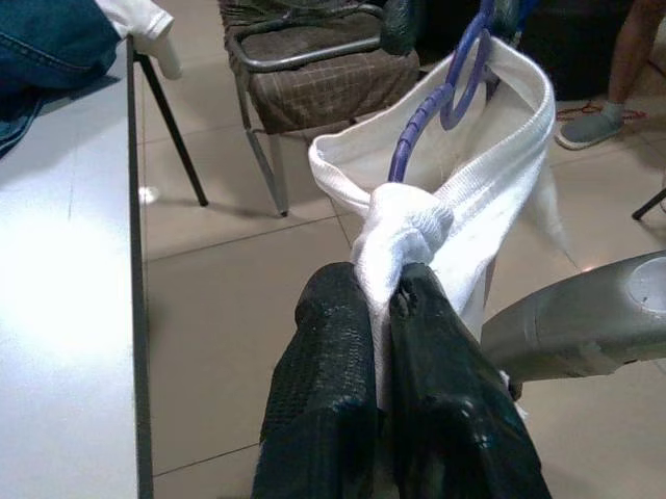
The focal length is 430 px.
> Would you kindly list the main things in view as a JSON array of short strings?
["black gripper fingers", "white cloth", "purple hanger", "white table", "blue denim fabric", "chair with metal frame", "grey robot arm part", "tiled floor", "person's leg and shoe"]
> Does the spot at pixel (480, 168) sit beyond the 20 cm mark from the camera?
no
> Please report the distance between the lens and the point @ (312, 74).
96.5 cm
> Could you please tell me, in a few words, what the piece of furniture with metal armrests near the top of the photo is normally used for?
Sitting on
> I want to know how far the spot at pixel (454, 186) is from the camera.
11.5 cm
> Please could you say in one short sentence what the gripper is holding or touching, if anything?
The gripper is pinching a piece of white cloth between its black fingers.
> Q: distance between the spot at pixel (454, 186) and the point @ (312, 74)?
94.3 cm
